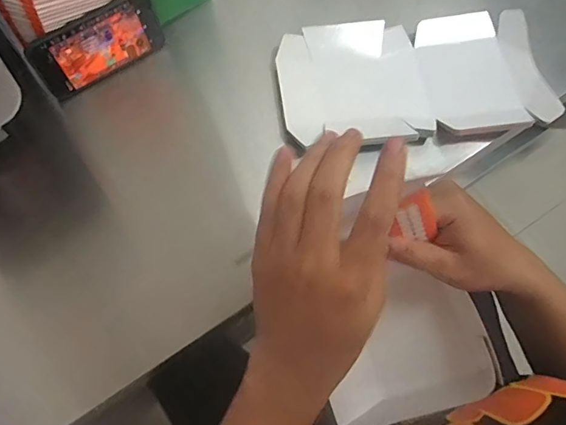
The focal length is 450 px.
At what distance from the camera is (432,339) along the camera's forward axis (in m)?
0.408

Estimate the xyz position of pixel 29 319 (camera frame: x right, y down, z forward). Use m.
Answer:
(-0.378, 0.159, 0.664)

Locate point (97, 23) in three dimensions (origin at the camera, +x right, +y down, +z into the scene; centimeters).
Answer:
(-21.6, -22.1, 51.4)

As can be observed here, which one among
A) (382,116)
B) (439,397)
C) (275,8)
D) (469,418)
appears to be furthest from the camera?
(275,8)

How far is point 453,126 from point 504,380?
0.990 ft

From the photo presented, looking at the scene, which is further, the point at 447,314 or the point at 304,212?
the point at 447,314

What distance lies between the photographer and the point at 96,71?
1.808 feet

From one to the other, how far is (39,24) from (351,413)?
521 mm

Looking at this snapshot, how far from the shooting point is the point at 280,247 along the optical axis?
0.252 metres

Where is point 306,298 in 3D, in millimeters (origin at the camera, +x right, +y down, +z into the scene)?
(13, 47, 247)

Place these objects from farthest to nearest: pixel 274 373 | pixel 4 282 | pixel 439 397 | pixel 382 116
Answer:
pixel 4 282 > pixel 382 116 > pixel 439 397 > pixel 274 373

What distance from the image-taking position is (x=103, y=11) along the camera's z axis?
0.515 m

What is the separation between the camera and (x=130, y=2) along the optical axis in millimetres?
524

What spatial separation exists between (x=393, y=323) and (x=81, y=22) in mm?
472

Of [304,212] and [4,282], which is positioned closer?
[304,212]

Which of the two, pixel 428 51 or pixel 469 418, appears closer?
pixel 469 418

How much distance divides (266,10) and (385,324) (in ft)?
2.560

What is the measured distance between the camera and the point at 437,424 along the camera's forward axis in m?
0.322

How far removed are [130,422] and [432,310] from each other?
3.115 ft

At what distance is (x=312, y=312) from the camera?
248 mm

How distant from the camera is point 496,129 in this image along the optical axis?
1.694 ft

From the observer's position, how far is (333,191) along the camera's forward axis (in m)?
0.245

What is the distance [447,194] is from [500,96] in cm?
29.6
